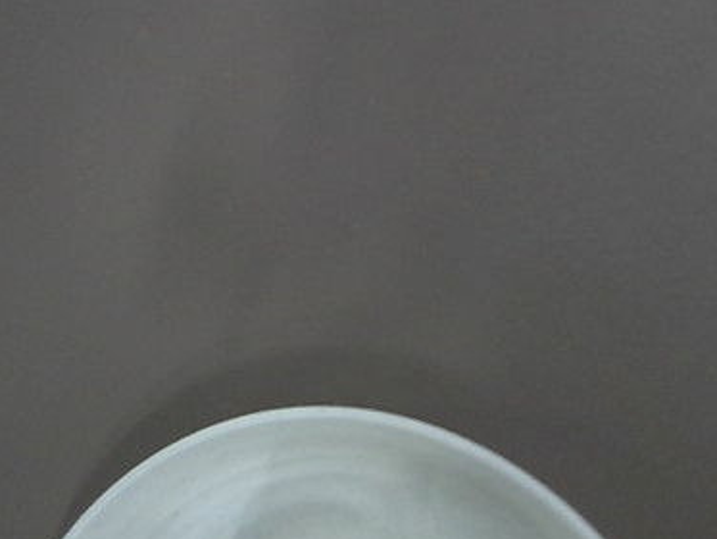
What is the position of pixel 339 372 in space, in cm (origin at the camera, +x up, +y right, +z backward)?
(-3.2, -0.6, -28.0)

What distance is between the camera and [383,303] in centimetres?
28.0

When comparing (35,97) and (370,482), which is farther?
(35,97)

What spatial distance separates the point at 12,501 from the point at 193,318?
86 millimetres

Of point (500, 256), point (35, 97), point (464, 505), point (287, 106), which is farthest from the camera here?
point (35, 97)

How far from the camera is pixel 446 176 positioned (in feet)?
0.923

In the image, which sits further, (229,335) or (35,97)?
(35,97)

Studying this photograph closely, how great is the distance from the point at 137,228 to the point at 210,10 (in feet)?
0.267

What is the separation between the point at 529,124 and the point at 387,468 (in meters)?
0.113

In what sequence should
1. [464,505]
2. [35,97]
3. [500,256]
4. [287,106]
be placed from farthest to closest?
[35,97], [287,106], [500,256], [464,505]

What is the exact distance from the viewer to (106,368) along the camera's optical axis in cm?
29.7

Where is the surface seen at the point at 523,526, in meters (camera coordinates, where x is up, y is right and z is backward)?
(-0.068, 0.044, -0.247)

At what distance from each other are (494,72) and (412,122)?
0.031 m

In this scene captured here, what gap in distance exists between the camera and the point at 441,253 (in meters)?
0.279

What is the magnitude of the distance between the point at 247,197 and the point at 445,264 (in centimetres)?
7.0

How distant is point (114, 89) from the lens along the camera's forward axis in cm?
31.2

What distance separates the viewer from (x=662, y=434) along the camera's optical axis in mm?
259

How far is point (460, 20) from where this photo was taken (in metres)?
0.287

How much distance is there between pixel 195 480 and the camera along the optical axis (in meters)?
0.262

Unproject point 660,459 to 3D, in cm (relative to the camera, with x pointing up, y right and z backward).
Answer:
(-5.3, 8.4, -25.8)

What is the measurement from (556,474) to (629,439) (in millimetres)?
23

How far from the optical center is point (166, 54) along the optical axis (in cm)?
30.9

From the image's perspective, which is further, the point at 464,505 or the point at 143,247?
the point at 143,247
